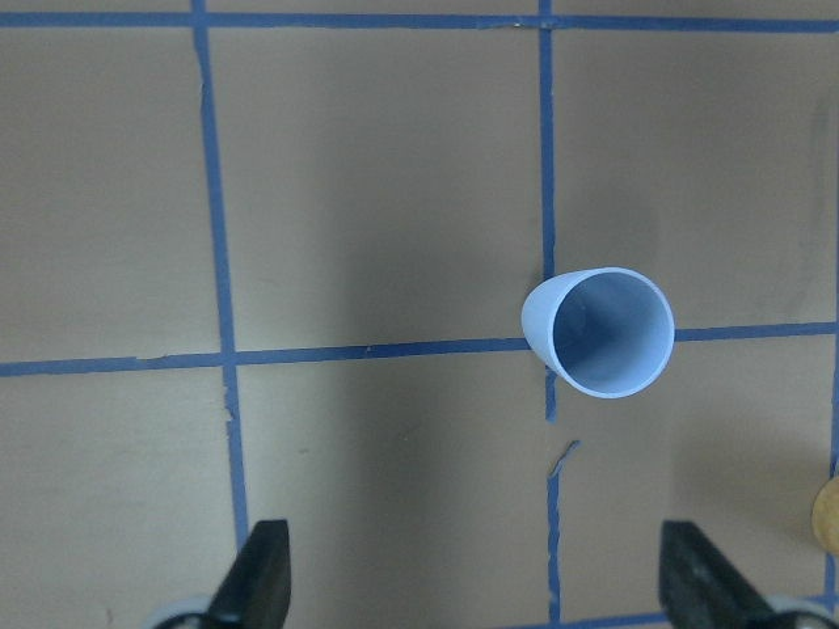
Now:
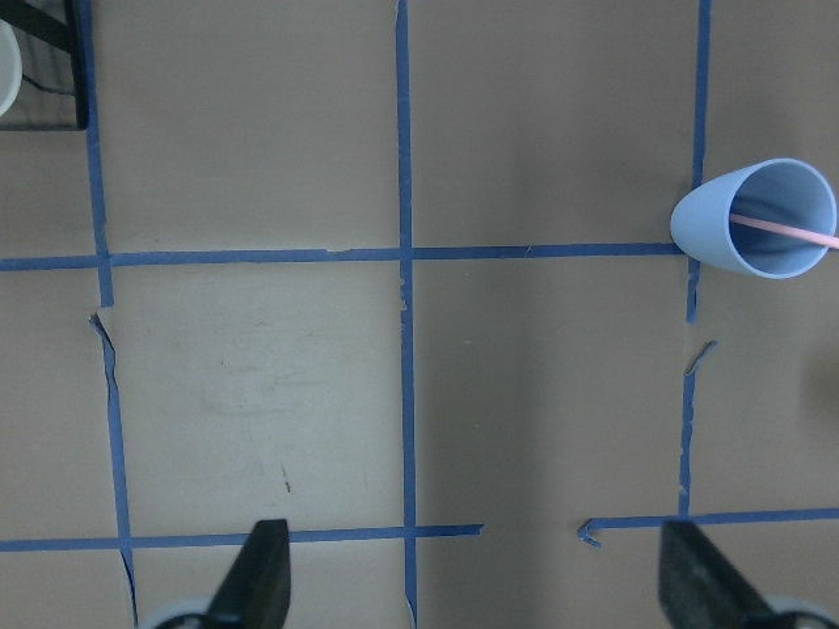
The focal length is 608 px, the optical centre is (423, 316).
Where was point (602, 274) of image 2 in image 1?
[450, 373]
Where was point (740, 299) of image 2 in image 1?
hidden
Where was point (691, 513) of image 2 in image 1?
[563, 620]
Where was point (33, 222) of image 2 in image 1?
out of view
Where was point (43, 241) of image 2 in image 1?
out of view
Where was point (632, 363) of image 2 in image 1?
[487, 467]
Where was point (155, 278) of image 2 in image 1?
out of view
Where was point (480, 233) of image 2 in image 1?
[313, 334]
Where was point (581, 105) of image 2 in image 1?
[418, 193]
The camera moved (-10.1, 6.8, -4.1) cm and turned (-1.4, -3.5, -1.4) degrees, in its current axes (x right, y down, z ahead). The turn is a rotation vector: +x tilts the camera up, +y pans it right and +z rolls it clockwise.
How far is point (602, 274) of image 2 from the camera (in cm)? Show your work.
In image 1: (450, 373)
Lens distortion: small
Corrected for the turn = (450, 373) rotated by (1.4, 3.5, 1.4) degrees = (486, 359)
Shift in x = 486 - 602 = -116 px
Pixels from centre = 486 - 423 = 63 px
Depth = (focal length * move right - pixels from centre * move ahead) / shift = (608 * (-10.1) - 63 * (-4.1)) / (-116) = (-6140.8 - (-258.3)) / (-116) = -5882.5 / (-116) = 50.7 cm
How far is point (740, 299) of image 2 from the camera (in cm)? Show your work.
In image 1: hidden, so can't triangulate
Depth ~ 51.5 cm
